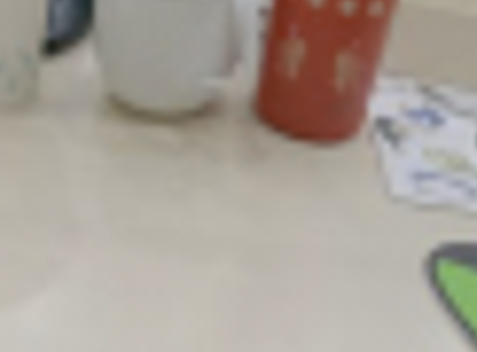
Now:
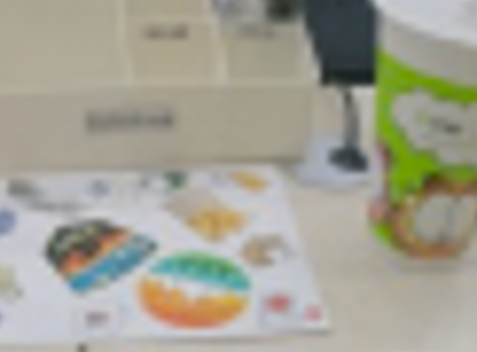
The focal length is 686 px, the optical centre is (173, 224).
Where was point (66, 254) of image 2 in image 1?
out of view
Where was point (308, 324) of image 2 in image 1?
out of view
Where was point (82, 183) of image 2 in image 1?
out of view
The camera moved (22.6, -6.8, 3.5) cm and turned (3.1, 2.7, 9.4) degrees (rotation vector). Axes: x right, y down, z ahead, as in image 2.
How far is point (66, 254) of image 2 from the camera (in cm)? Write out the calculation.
In image 1: out of view, so can't triangulate
Depth by eye ~ 35.5 cm
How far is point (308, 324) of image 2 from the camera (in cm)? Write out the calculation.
In image 1: out of view, so can't triangulate
Depth by eye ~ 31.7 cm
